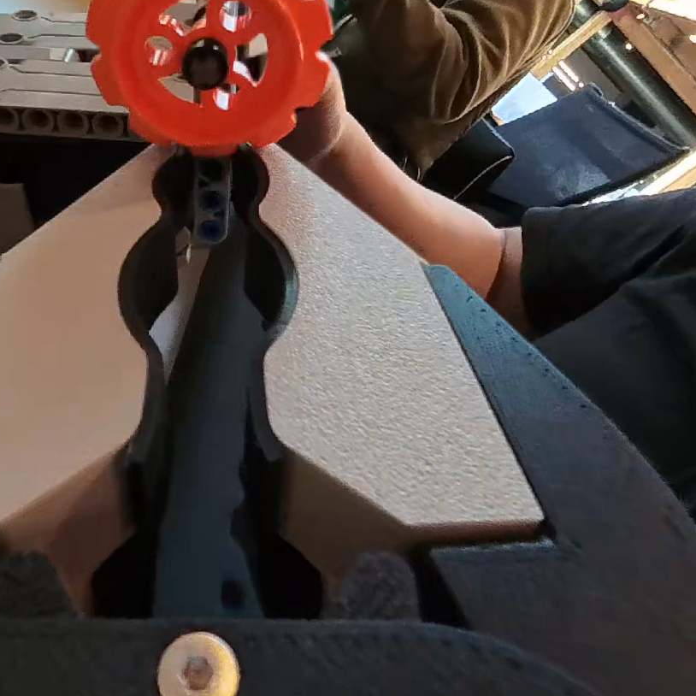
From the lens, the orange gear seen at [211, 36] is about 9.7 centimetres away.
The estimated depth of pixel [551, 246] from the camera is 45.7 centimetres.
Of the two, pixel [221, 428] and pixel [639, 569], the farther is pixel [221, 428].
